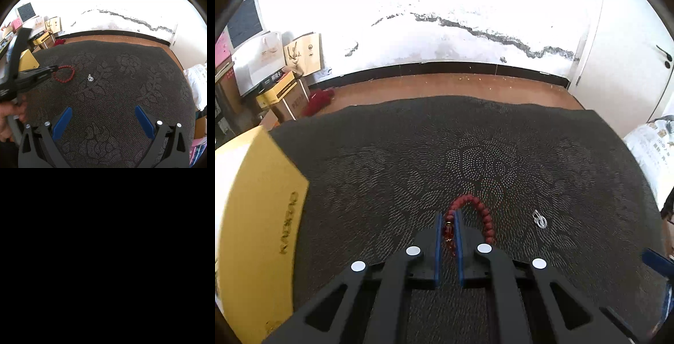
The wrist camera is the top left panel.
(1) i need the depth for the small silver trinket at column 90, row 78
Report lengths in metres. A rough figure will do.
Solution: 0.22
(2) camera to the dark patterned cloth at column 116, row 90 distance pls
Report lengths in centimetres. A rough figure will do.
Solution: 19
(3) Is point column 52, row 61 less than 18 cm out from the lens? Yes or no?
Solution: No.
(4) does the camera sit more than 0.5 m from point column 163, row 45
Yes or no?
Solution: Yes.
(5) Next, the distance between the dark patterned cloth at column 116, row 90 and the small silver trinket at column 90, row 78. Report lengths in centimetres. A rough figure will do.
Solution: 8
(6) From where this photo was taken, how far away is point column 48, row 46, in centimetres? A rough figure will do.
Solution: 106
